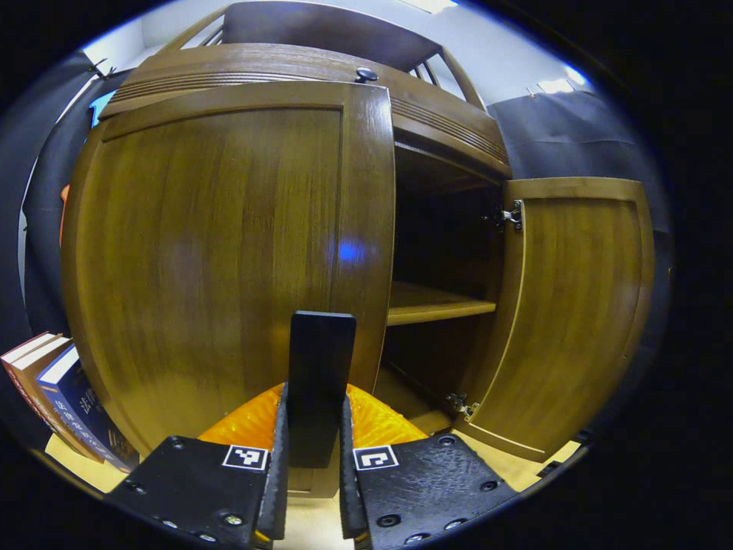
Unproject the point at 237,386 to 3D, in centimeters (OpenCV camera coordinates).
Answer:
(-8.0, 8.4, 12.7)

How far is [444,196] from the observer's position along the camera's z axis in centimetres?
45.1

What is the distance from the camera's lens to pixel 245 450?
0.176 ft

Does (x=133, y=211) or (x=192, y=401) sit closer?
(x=133, y=211)

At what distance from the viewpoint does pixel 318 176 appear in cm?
12.8

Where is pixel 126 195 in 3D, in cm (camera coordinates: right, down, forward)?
(-14.4, -5.9, 8.8)

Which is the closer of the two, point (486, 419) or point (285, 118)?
point (285, 118)

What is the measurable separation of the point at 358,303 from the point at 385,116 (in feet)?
0.458

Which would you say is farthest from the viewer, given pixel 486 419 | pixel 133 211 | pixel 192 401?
pixel 486 419

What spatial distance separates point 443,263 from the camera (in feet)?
1.520

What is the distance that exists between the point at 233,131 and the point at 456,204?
0.407m

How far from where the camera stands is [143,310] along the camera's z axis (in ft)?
0.333

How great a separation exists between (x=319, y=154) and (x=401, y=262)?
1.581 ft

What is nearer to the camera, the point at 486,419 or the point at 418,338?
the point at 486,419

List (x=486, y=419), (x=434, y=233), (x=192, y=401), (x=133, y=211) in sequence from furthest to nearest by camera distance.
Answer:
(x=434, y=233)
(x=486, y=419)
(x=192, y=401)
(x=133, y=211)

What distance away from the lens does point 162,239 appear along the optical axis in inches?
4.04

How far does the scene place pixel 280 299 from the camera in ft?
0.424

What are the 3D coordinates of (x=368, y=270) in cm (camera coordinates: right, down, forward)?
(0.1, -0.3, 13.9)

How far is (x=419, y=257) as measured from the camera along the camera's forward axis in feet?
1.758

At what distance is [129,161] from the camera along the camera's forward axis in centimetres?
8.4

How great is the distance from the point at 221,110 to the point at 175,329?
0.164 meters

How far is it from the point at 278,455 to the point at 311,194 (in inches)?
5.59
